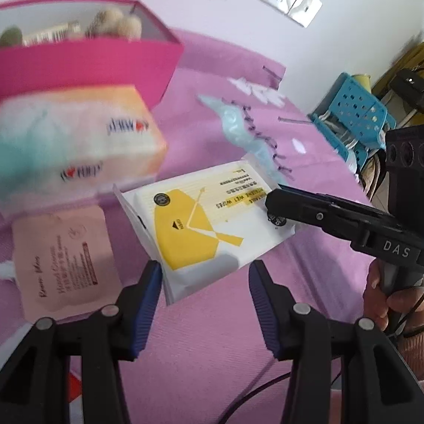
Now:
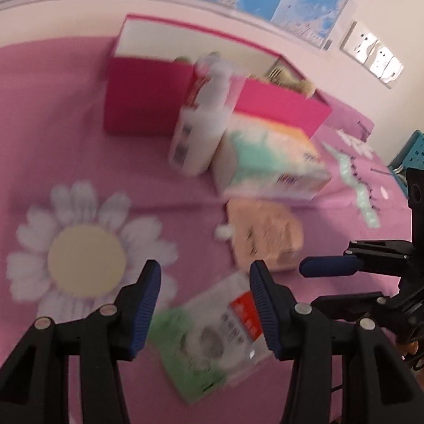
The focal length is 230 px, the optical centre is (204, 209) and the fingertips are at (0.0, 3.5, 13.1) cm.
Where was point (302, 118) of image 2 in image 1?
[130, 70]
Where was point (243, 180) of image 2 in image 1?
[8, 195]
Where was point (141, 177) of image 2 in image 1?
out of view
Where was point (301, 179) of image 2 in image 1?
[105, 164]
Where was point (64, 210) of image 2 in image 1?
out of view
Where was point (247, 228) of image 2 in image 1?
[33, 259]
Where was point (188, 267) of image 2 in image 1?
out of view
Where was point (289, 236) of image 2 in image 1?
[89, 260]
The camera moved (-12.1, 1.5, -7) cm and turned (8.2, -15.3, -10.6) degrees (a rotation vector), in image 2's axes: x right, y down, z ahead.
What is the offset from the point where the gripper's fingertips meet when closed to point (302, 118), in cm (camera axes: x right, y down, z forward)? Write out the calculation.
In image 1: (130, 70)
Lens distortion: too large to triangulate
Depth by eye ≈ 26.6 cm
Right of the camera ≈ 12.8 cm
Down from the camera ≈ -11.9 cm
From the fingertips = (right, down, depth) − fingertips = (12.8, -11.9, 26.6) − (0.0, 3.5, 13.1) = (12.8, -15.4, 13.5) cm
Would the fingertips close on that exact spot? no
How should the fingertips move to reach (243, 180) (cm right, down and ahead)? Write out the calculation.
In image 1: (8, 195)
Lens distortion: too large to triangulate
Depth by eye ≈ 20.3 cm
Right of the camera = (x − centre x) × depth / focal length = (243 − 204) × 20.3 / 230 = 3.4 cm
Down from the camera = (y − centre y) × depth / focal length = (180 − 209) × 20.3 / 230 = -2.6 cm
From the fingertips = (right, down, depth) − fingertips = (3.4, -2.6, 20.3) − (0.0, 3.5, 13.1) = (3.4, -6.1, 7.2) cm
Would the fingertips close on that exact spot? no
